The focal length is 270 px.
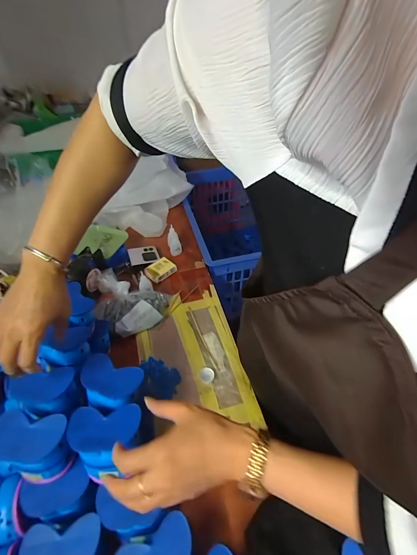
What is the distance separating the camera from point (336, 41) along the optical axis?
0.320ft

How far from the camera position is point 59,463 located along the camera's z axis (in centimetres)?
38.0

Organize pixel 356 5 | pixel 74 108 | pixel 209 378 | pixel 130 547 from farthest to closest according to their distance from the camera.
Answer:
pixel 74 108, pixel 209 378, pixel 130 547, pixel 356 5

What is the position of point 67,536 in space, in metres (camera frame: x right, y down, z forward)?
(-0.187, 0.343, 0.350)

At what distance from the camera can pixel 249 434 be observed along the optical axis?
0.905 ft

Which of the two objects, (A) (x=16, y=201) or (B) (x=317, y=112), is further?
(A) (x=16, y=201)

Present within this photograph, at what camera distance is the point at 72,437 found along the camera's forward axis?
35.1cm

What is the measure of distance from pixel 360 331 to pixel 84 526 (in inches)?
17.58

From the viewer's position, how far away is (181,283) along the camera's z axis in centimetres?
77.1

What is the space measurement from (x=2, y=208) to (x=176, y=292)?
57.0 cm

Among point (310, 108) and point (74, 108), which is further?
point (74, 108)

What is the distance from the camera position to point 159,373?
56.9cm

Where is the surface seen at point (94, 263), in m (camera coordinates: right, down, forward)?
(-0.310, -0.039, 0.716)

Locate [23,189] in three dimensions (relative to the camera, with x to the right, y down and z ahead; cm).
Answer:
(-57.2, -27.2, 80.4)

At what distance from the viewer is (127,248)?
2.773 ft

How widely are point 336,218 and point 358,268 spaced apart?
0.112 ft

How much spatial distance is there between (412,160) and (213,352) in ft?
1.786

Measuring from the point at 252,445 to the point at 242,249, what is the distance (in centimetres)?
121.5

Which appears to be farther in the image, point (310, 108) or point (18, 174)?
point (18, 174)

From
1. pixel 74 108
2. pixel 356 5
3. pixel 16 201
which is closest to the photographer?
pixel 356 5

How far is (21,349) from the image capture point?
1.073 ft

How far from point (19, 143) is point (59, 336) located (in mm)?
837

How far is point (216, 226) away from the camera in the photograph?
4.600 feet
